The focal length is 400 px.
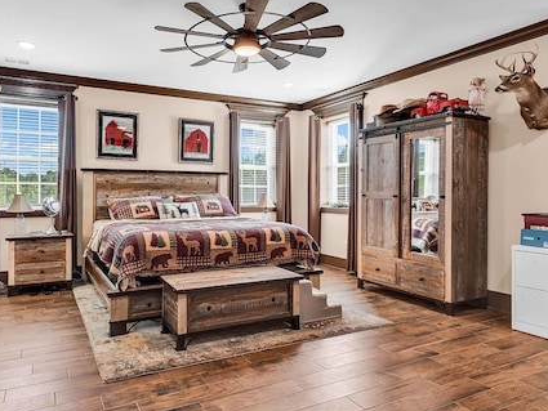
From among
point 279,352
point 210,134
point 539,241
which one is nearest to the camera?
point 279,352

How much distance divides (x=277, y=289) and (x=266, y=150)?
12.1 ft

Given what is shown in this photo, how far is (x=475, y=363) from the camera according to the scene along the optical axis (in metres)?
2.92

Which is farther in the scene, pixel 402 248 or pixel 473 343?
pixel 402 248

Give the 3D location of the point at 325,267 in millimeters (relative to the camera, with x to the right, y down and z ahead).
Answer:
(756, 946, 6319)

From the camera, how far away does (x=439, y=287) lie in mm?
4110

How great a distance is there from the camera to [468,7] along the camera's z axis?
3.44m

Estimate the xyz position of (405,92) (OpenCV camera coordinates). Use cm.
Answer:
(158, -140, 515)

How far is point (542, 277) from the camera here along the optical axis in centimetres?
359

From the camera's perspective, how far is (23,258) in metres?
4.06

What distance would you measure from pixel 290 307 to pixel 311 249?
0.81 meters

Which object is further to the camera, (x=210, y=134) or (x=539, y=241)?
(x=210, y=134)

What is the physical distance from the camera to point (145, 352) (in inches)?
109

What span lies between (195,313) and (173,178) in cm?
298

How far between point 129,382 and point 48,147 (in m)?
3.70

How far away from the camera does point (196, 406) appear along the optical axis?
2.14 m

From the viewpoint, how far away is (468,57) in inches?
175

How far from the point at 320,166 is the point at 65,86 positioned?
389 centimetres

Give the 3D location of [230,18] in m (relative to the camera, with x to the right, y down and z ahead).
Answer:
(-0.38, -1.60, 3.36)

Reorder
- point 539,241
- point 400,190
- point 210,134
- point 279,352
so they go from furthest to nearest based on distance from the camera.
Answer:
1. point 210,134
2. point 400,190
3. point 539,241
4. point 279,352

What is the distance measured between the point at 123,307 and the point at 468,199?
337 cm

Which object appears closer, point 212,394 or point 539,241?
point 212,394

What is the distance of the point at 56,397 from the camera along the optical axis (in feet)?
6.93
